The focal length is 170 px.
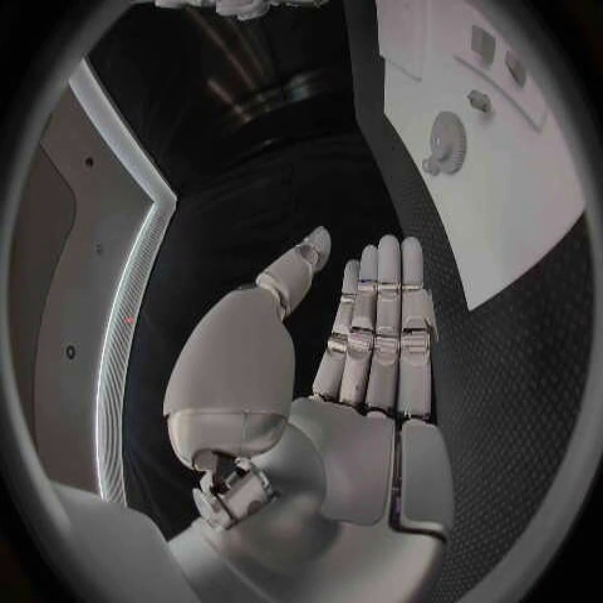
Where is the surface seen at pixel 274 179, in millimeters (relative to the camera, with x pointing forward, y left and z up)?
(1037, 199, 672)

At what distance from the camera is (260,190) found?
3.428ft

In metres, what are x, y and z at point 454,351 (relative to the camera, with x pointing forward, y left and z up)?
(0.176, -0.204, -0.053)

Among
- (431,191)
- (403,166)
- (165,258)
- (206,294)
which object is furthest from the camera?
(165,258)

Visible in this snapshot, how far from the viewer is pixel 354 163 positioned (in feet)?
2.845

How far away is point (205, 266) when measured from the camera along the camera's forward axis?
3.249ft

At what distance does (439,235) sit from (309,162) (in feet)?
3.425

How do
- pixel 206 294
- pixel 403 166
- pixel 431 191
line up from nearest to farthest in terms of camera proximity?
1. pixel 431 191
2. pixel 403 166
3. pixel 206 294

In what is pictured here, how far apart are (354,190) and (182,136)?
1.391 metres

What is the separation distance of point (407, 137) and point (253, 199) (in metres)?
1.037

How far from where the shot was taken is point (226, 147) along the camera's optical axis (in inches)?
43.99

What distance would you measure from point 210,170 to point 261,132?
591 mm

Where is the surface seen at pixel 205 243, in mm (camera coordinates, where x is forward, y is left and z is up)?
(1071, 699, 340)

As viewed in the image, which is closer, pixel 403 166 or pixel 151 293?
pixel 403 166

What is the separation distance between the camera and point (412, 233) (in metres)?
0.267

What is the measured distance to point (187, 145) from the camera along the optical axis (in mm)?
1013

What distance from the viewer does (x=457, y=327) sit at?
0.545ft

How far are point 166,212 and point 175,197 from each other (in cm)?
17.8

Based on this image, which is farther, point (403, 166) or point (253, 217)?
point (253, 217)

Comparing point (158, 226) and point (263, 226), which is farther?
point (158, 226)

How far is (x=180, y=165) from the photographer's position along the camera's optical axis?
1.149 m

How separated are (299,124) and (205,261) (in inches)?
40.87

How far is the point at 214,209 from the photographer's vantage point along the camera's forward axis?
3.851 ft
